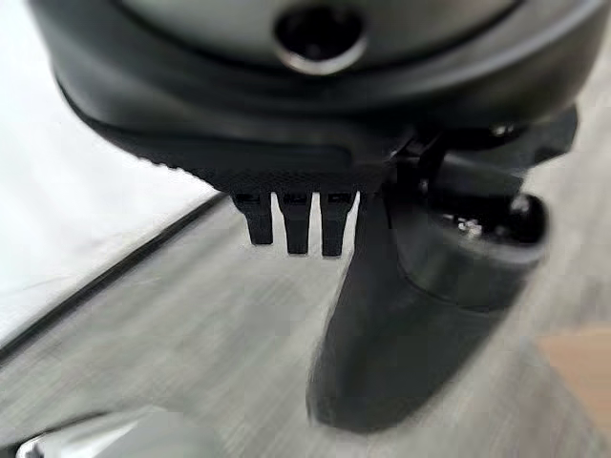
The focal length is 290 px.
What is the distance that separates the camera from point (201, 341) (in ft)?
1.908

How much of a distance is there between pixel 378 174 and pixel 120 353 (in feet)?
2.146

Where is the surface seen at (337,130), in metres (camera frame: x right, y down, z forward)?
(0.004, -0.023, 0.059)

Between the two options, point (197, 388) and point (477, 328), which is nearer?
point (477, 328)

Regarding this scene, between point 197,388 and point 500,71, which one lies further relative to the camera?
point 197,388

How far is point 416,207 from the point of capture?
8.2cm

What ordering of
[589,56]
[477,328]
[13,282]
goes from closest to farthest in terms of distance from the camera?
[589,56] → [477,328] → [13,282]

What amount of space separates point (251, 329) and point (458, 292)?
21.69 inches

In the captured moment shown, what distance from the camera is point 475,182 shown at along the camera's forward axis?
0.068 metres

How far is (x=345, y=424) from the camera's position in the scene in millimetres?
211

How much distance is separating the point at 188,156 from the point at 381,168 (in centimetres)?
4.4

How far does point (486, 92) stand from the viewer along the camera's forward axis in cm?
5.0

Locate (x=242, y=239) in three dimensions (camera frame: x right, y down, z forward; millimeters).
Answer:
(-185, -1, 687)

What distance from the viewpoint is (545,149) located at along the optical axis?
6.3cm

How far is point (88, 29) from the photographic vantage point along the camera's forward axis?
0.039m

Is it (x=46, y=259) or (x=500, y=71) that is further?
(x=46, y=259)

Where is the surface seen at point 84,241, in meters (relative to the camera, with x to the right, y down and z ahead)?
(-0.448, 0.003, 0.551)

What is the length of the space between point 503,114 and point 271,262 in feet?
2.131

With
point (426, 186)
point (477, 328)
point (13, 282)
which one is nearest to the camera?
point (426, 186)

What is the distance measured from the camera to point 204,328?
1.940 feet

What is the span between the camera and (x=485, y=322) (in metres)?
0.135

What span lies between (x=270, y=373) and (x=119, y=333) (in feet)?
0.984

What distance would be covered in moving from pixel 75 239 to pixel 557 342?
1007 mm
